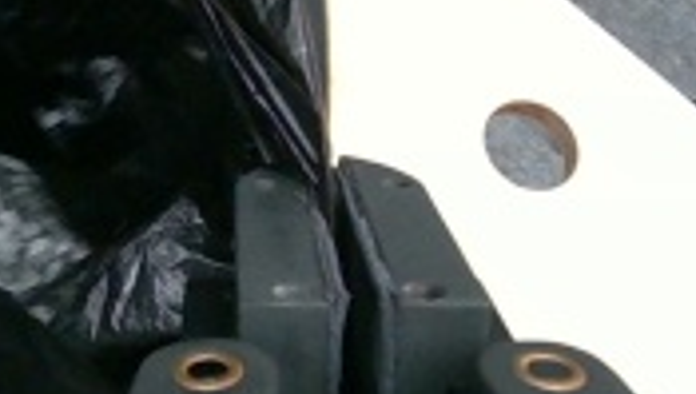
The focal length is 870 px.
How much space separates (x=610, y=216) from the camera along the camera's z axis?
444mm

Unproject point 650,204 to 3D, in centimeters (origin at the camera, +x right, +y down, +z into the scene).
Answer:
(14.9, 0.4, 45.2)

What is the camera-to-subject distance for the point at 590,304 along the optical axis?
42.5cm

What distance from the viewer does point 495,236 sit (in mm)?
426

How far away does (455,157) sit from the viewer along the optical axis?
437 millimetres

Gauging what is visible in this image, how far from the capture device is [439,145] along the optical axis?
1.435 ft

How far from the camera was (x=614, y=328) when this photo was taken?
16.65 inches

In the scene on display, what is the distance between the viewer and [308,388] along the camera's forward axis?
8.1 centimetres

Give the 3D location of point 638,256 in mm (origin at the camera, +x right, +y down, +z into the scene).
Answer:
(139, 29, 440)

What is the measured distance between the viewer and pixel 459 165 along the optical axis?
1.429 ft

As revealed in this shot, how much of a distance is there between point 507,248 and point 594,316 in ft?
0.166

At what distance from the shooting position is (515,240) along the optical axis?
0.428 meters

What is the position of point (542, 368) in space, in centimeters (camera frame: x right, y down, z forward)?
(1.6, 1.4, 7.5)
